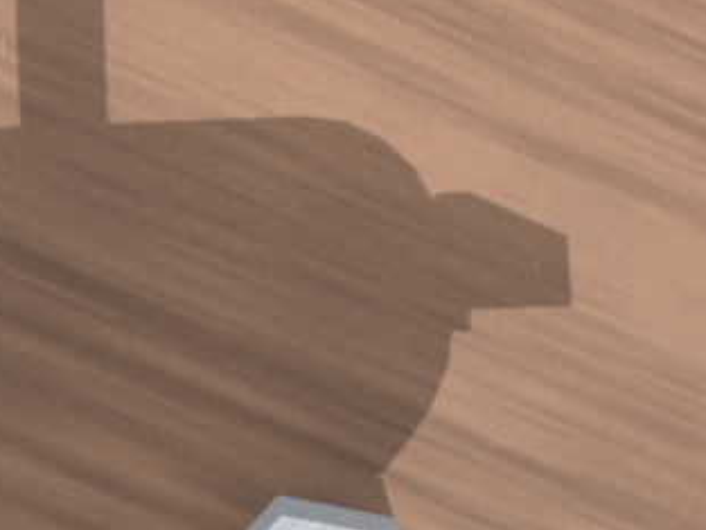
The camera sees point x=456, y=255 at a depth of 241 millimetres.
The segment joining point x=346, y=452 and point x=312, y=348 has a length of 21 millimetres.
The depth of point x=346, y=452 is 239 millimetres.
